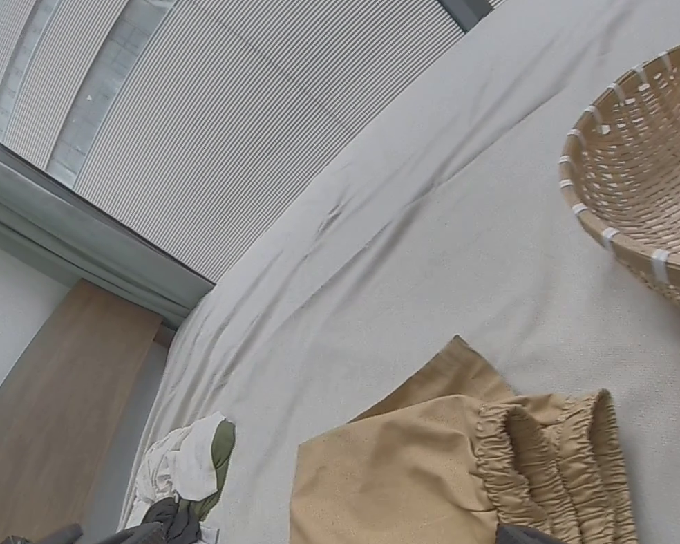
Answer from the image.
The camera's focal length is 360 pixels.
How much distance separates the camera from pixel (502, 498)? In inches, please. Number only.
6.4
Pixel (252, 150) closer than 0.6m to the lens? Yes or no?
No
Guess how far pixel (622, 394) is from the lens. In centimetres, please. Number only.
17.6
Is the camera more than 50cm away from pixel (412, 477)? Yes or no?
No
